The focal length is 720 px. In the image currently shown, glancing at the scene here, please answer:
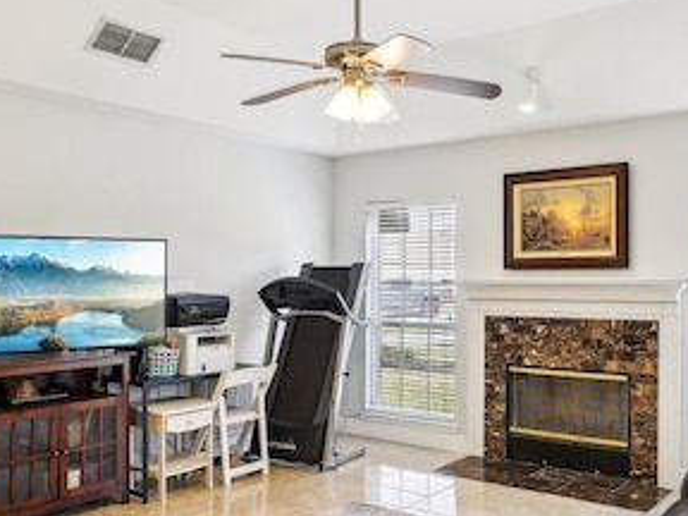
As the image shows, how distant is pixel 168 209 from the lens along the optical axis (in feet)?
18.3

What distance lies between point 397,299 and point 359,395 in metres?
1.00

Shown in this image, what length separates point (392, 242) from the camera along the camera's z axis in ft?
21.5

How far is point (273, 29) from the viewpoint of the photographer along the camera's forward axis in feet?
15.7

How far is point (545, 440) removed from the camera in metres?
5.39

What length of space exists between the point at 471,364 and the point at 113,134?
321cm

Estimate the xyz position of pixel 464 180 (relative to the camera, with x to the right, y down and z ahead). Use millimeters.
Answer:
(1029, -651, 5995)

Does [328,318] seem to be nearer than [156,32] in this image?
No

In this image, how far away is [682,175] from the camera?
4.84m

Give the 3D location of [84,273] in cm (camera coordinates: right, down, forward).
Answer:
(-164, 10, 478)

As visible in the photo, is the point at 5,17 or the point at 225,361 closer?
the point at 5,17

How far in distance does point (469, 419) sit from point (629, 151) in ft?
8.01

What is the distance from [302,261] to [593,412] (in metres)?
2.89

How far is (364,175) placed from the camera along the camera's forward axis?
6743 mm

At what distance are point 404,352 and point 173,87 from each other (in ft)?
9.83

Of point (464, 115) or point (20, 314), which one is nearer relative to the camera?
point (20, 314)

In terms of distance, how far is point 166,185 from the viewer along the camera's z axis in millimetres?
5568

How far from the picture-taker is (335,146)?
6.45m

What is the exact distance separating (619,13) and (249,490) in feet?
12.7

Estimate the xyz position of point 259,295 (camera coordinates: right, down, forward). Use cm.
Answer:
(-66, 30, 587)

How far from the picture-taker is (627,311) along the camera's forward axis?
496 centimetres
